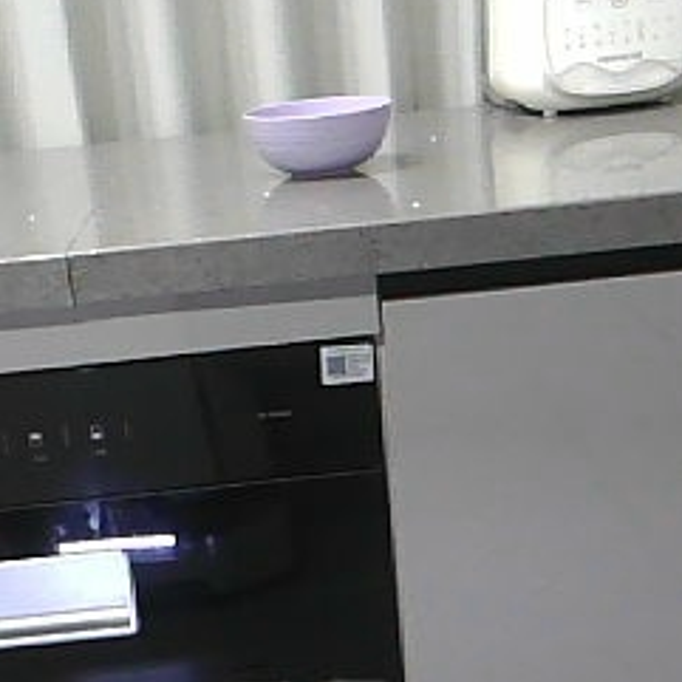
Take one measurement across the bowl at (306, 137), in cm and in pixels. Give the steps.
True size ≈ 11.7 cm
Endpoints: (250, 137), (383, 137)
Apparent size = 383 − 250 = 133 px
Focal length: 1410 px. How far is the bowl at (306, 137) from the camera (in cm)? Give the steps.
Depth = focal length × true size ÷ apparent size = 1410 × 11.7 ÷ 133 = 124.0 cm
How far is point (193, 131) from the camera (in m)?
1.659
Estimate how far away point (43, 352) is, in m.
1.078
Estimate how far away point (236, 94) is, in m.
1.670
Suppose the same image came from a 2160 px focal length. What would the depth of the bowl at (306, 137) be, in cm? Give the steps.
Depth = focal length × true size ÷ apparent size = 2160 × 11.7 ÷ 133 = 190.0 cm
